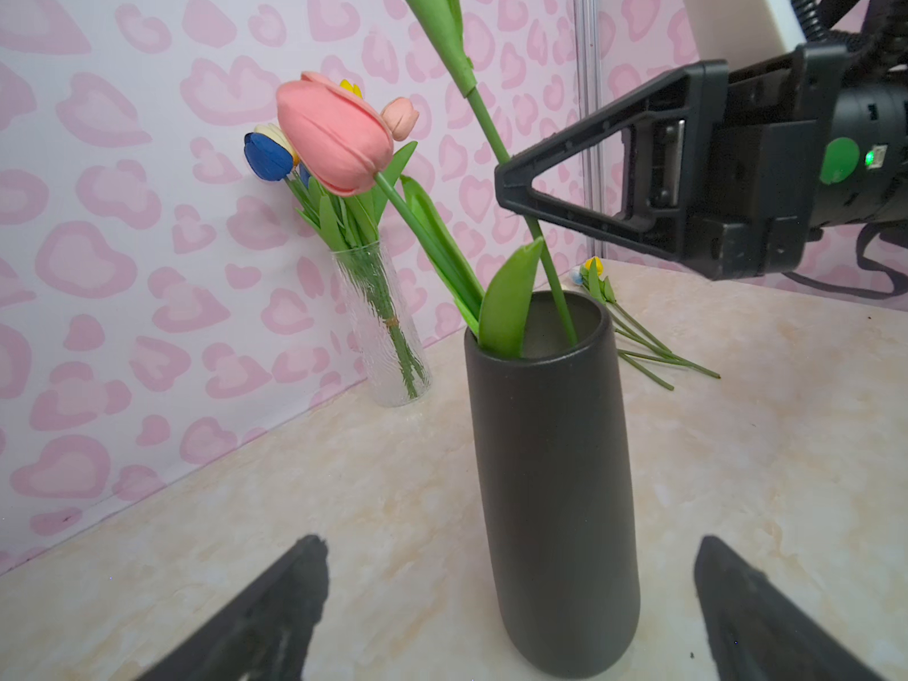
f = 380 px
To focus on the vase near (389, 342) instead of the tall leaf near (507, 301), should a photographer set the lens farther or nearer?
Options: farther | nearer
farther
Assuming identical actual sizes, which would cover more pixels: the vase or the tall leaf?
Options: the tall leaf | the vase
the tall leaf
